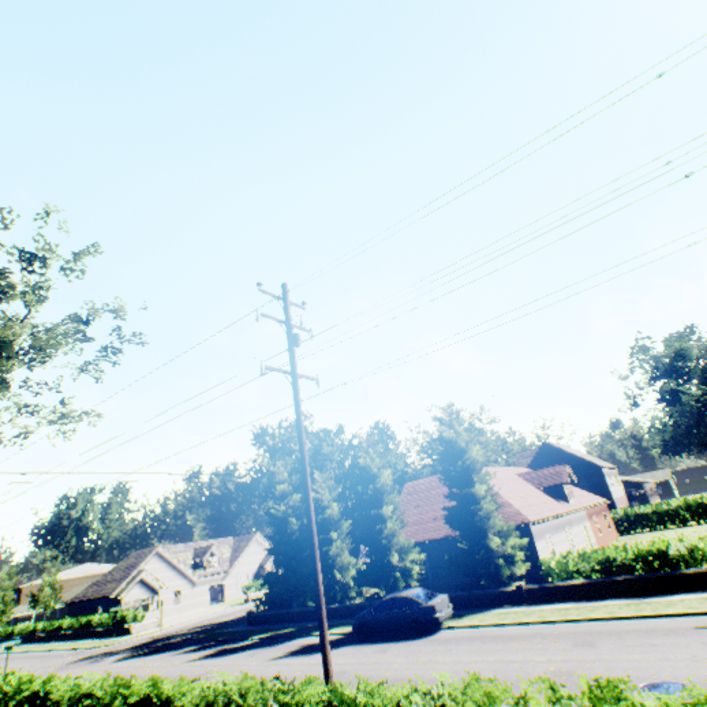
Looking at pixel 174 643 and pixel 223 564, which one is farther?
pixel 223 564

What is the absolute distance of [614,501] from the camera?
49.0 m

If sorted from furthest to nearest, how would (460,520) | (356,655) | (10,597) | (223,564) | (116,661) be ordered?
(10,597) > (223,564) > (116,661) > (460,520) > (356,655)

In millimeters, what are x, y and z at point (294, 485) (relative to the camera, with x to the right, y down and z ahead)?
(-4550, 10322, 34536)

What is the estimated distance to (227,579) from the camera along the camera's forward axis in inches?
2349

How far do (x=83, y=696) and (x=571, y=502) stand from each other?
3345cm

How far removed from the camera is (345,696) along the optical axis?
8264mm

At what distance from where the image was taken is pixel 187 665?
22798 millimetres

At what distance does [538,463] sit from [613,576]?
123 feet

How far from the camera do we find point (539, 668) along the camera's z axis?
41.8 ft

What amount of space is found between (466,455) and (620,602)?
9989mm

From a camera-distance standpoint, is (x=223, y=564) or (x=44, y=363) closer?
(x=44, y=363)

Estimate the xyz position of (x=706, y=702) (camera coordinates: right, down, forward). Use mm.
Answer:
(4176, 4127, 5169)

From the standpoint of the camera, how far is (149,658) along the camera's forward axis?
2688 cm

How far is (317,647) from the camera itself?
69.0 ft

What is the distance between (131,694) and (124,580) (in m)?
46.0

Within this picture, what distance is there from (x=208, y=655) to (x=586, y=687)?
23751 mm

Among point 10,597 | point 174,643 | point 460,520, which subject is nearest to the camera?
point 460,520

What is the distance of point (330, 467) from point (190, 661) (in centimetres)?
1560

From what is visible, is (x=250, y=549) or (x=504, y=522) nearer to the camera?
(x=504, y=522)

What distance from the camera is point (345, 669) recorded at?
16.5 meters

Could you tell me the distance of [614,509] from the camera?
4861cm

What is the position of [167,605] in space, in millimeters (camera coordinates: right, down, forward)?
(-21666, 29534, 52754)
